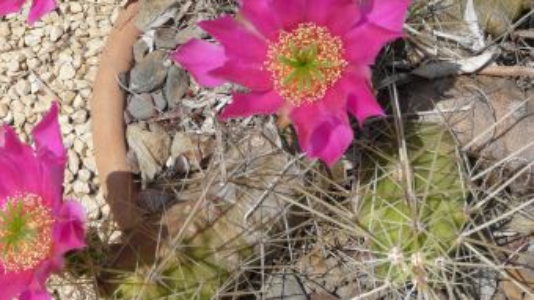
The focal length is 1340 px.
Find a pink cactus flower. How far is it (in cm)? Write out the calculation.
Location: (299, 51)
Endpoints: (201, 25), (371, 63)
Apparent size = √((371 − 201)² + (63 − 25)²) = 174 px
Actual size ≈ 7.3 cm
Depth = focal length × actual size ÷ apparent size = 1340 × 7.3 ÷ 174 = 56.2 cm
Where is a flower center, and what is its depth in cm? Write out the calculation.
Location: (305, 63)
Endpoints: (280, 93), (330, 33)
Apparent size = √((330 − 280)² + (93 − 33)²) = 78 px
Actual size ≈ 3.3 cm
Depth = focal length × actual size ÷ apparent size = 1340 × 3.3 ÷ 78 = 56.7 cm
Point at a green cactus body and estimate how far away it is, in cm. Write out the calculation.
Location: (413, 206)
Endpoints: (401, 285), (426, 124)
Apparent size = √((426 − 401)² + (285 − 124)²) = 163 px
Actual size ≈ 7.5 cm
Depth = focal length × actual size ÷ apparent size = 1340 × 7.5 ÷ 163 = 61.7 cm
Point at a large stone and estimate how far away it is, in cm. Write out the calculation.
Location: (148, 148)
Endpoints: (142, 123), (154, 176)
Apparent size = √((154 − 142)² + (176 − 123)²) = 54 px
Actual size ≈ 3.0 cm
Depth = focal length × actual size ÷ apparent size = 1340 × 3.0 ÷ 54 = 74.4 cm
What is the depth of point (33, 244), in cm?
57.3
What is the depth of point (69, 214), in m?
0.568
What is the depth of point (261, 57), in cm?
56.7
